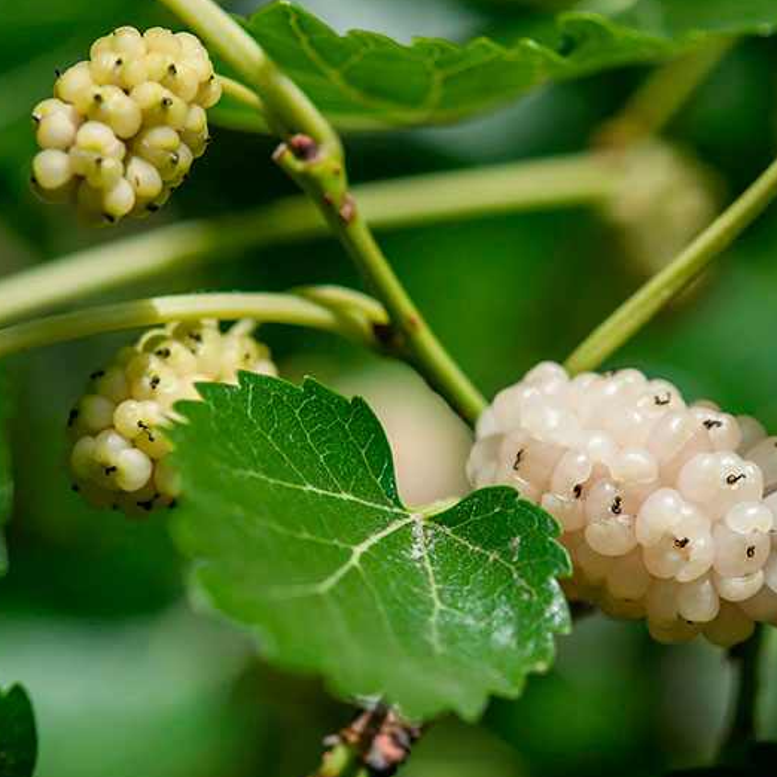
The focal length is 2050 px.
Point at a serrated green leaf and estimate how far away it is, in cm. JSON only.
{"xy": [439, 63], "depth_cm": 12.5}
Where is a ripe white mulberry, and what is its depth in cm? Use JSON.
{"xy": [658, 500], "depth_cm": 11.0}
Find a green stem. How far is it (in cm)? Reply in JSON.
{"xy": [250, 237], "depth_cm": 16.7}
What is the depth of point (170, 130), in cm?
11.0
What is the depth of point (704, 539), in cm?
11.0
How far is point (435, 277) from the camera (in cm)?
20.8
